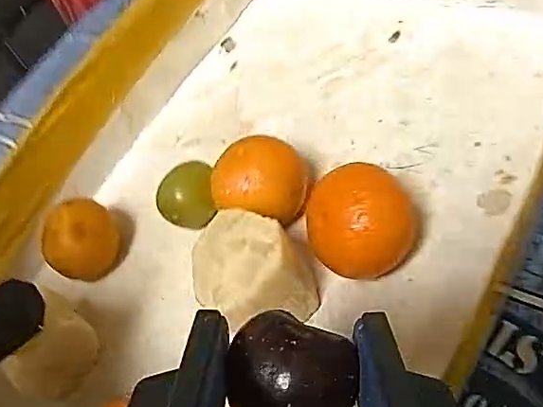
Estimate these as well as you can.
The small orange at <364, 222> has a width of 3.3 cm.
